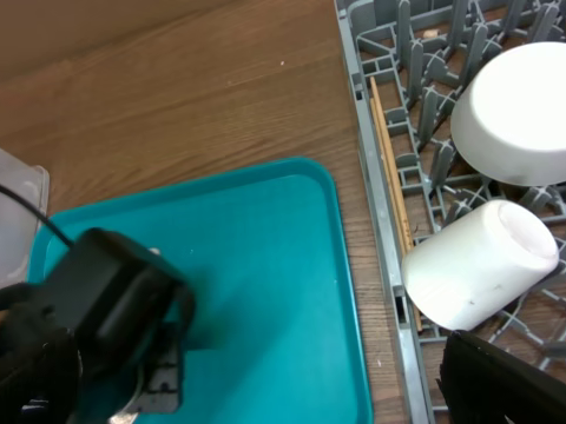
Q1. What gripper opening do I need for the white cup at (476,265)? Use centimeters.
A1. 6.3 cm

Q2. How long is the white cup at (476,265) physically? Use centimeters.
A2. 10.1 cm

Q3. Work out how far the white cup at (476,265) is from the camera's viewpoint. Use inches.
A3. 9.9 in

